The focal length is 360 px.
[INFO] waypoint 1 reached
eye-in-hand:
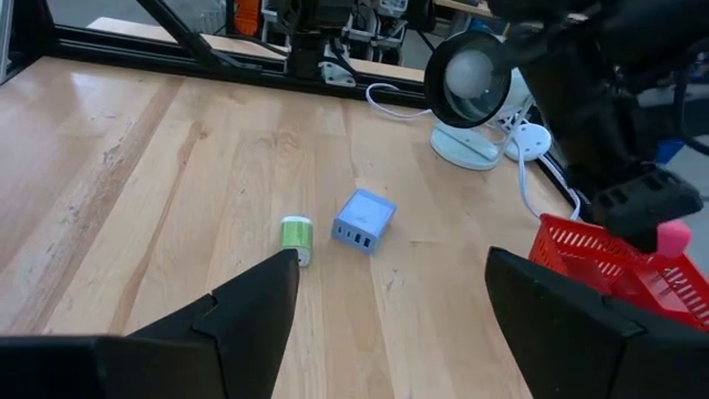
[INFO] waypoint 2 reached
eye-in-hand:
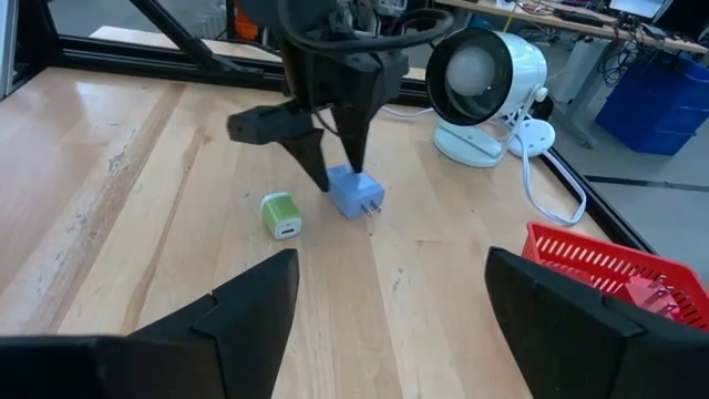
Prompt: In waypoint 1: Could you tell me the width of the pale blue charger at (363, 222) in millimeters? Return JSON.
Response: {"result_mm": 45}

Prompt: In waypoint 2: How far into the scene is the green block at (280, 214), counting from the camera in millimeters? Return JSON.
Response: {"result_mm": 318}

